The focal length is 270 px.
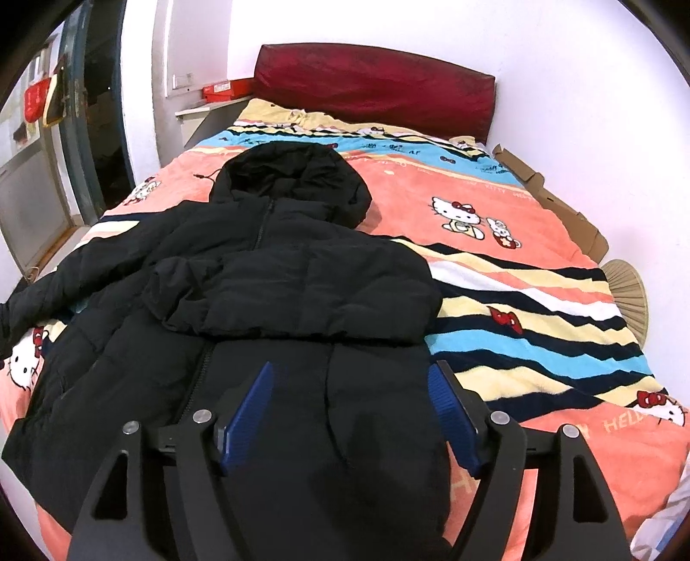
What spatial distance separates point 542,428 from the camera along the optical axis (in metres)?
0.228

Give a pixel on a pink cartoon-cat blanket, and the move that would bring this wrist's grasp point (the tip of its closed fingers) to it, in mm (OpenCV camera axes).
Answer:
(496, 207), offset (465, -309, 594)

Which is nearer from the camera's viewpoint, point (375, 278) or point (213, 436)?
point (213, 436)

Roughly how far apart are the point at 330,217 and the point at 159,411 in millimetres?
389

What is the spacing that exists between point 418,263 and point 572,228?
73.4cm

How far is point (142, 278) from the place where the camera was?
1.011 ft

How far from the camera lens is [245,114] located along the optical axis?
1193mm

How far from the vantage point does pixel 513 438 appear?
0.192 ft

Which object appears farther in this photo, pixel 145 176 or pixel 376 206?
pixel 145 176

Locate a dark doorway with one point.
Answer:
(98, 143)

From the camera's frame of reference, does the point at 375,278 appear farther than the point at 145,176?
No

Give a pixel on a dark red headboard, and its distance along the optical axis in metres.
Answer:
(375, 102), 1.218 metres

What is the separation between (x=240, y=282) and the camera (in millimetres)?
291

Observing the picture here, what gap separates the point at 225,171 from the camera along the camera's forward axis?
16.62 inches

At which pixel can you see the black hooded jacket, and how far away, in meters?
(267, 276), 0.301 meters

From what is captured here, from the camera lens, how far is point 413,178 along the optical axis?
79.7 cm

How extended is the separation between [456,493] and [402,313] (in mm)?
199

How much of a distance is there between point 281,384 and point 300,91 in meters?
1.593

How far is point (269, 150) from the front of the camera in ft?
1.553

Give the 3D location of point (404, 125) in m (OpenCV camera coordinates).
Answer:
(0.316, -0.972, 1.295)

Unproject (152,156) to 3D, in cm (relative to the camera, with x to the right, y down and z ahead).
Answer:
(-103.8, -71.9, 95.7)
